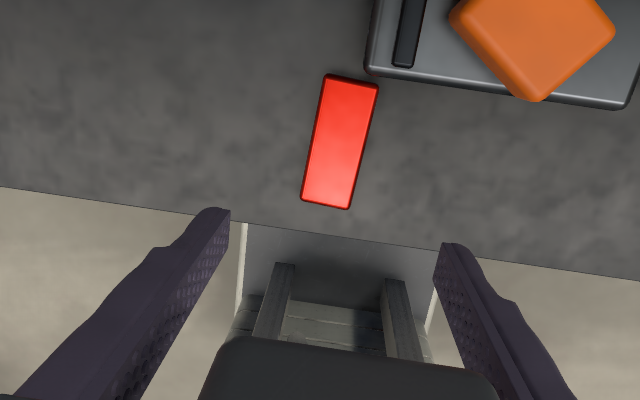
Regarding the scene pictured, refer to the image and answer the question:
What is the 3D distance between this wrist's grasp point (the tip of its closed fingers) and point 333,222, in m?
0.26

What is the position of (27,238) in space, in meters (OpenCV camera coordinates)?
(-0.977, 0.129, 1.437)

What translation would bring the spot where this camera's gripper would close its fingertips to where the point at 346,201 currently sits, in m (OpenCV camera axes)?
(0.020, -0.016, 0.236)

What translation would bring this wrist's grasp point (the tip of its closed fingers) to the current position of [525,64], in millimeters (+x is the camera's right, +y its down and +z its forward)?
(137, -111, 130)

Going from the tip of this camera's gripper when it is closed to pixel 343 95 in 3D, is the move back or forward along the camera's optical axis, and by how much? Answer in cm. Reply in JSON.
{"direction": "forward", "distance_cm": 20.4}

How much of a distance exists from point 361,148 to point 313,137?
0.145 feet

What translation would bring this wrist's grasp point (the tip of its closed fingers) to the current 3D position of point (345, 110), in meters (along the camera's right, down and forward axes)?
(0.017, -0.096, 0.208)

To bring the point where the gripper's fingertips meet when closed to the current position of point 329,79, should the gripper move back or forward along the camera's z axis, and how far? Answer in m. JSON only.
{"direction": "forward", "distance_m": 0.200}

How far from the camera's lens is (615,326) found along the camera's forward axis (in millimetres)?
1429

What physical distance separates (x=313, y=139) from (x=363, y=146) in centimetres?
4.5

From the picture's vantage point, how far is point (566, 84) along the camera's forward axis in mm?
343

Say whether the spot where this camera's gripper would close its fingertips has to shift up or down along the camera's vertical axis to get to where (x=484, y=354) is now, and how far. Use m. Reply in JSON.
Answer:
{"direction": "down", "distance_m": 0.022}

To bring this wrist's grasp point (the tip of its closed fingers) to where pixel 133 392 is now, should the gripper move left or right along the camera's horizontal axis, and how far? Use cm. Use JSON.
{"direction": "left", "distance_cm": 4.5}

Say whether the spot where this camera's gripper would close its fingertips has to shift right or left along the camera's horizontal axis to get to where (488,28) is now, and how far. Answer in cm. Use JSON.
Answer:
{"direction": "right", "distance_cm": 10.9}

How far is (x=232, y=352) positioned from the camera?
4.6 cm

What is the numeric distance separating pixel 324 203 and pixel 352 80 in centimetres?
11.5

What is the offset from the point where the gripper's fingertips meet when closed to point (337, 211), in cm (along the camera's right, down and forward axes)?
(1.2, -0.6, 25.5)

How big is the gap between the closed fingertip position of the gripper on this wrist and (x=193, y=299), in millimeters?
59

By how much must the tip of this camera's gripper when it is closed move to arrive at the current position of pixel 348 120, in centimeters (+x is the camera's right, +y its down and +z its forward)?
(2.0, -8.7, 21.1)

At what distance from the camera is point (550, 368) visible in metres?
0.10
